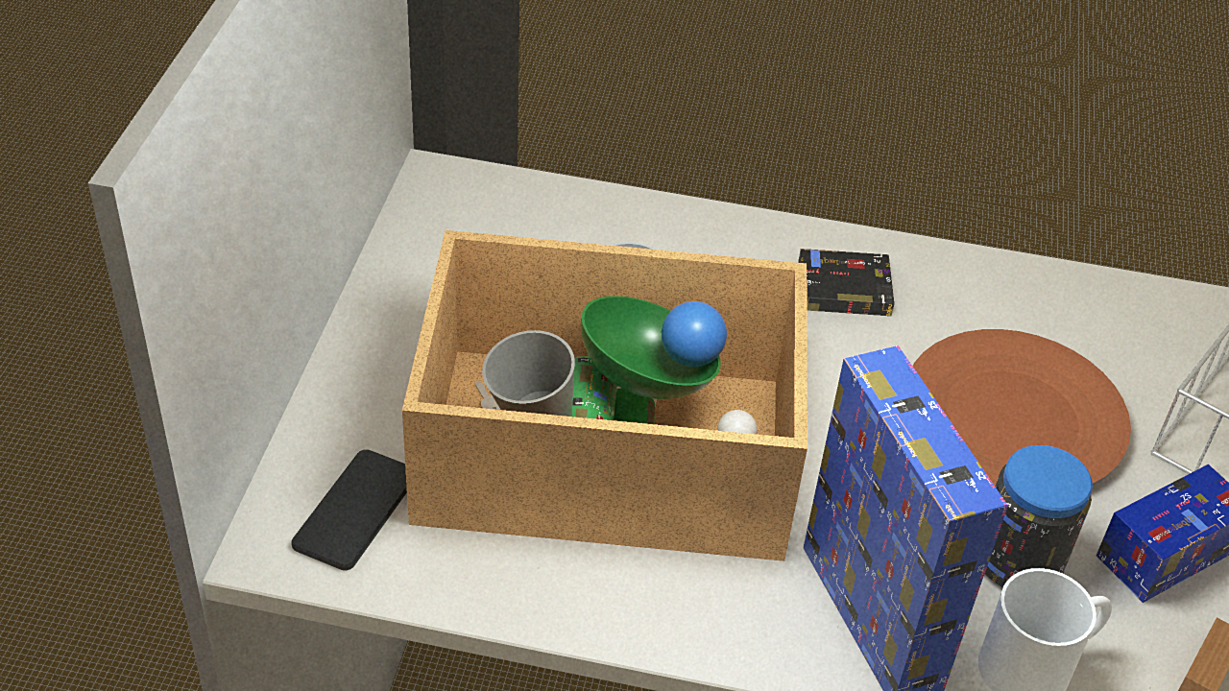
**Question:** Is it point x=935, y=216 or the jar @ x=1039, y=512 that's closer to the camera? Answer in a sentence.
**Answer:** In the depth comparison of point x=935, y=216 and the jar @ x=1039, y=512, the closer one is the jar @ x=1039, y=512.

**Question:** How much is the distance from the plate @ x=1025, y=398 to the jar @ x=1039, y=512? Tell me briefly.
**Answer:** The plate @ x=1025, y=398 and the jar @ x=1039, y=512 are 0.30 m apart.

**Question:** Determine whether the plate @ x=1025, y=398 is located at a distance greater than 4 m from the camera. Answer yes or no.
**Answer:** No

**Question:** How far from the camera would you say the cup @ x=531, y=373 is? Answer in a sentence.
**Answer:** From the viewpoint of this photo, the cup @ x=531, y=373 is 1.64 m away.

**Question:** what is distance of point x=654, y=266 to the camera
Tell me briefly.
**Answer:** The camera sees point x=654, y=266 at a depth of 1.71 m.

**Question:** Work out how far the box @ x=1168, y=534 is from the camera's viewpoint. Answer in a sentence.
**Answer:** Along the camera's viewing axis, the box @ x=1168, y=534 is 1.60 m out.

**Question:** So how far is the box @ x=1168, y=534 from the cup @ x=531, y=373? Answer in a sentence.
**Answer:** The vector from the box @ x=1168, y=534 to the cup @ x=531, y=373 has a length of 0.65 m.

